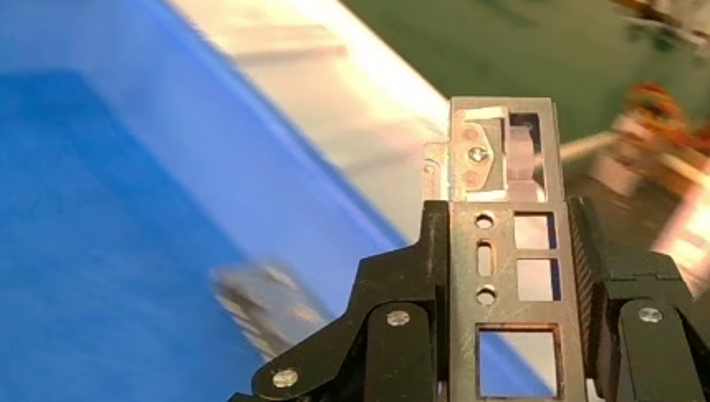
Need the closer of the spot at (x=287, y=47) and the spot at (x=290, y=179) to the camera. Answer: the spot at (x=290, y=179)
How far does the spot at (x=311, y=369) sit from the spot at (x=633, y=191)? Answer: 1408 mm
Range to the spot at (x=174, y=157)? Answer: 393 mm
Given the spot at (x=311, y=369) and the spot at (x=532, y=313), return the one farther from the camera. Answer: the spot at (x=532, y=313)
Distance between the spot at (x=532, y=313) and the spot at (x=174, y=157) please Answer: 283 mm
Tell me the distance from the camera to the spot at (x=649, y=186). Answer: 1458 mm
